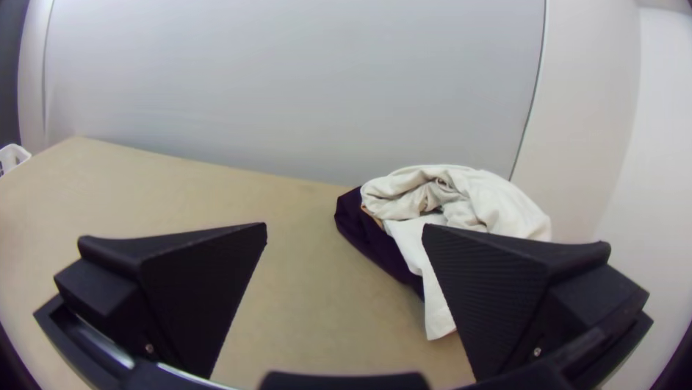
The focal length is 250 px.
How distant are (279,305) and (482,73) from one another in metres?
0.654

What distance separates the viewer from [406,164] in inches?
24.44

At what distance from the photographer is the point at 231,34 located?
444 mm

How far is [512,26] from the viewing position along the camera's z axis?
0.454m

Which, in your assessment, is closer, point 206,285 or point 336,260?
point 206,285

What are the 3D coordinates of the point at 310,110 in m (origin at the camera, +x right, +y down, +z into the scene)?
(-0.081, -0.190, 0.544)

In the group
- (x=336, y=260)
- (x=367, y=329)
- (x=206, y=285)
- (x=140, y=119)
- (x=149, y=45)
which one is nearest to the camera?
(x=206, y=285)

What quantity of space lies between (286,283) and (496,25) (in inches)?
28.78

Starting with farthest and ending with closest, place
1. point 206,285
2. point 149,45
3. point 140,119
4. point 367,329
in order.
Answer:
point 140,119
point 149,45
point 367,329
point 206,285

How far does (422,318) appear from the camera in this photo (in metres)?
0.274

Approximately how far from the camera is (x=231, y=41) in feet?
1.483

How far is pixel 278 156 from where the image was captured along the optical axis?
0.588 metres

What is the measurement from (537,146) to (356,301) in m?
0.732

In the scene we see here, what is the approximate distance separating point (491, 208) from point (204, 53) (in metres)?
0.636

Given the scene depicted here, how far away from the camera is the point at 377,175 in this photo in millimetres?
630

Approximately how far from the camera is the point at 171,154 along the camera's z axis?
0.558 meters

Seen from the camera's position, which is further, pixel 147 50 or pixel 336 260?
pixel 147 50

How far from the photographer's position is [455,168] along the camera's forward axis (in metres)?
0.286

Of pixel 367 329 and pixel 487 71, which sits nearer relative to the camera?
pixel 367 329

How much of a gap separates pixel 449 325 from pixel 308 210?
31.3cm

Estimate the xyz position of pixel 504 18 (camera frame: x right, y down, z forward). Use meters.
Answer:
(0.425, -0.451, 0.443)

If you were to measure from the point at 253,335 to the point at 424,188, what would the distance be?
0.258 meters

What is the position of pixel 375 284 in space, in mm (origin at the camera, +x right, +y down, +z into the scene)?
(38, 120, 321)
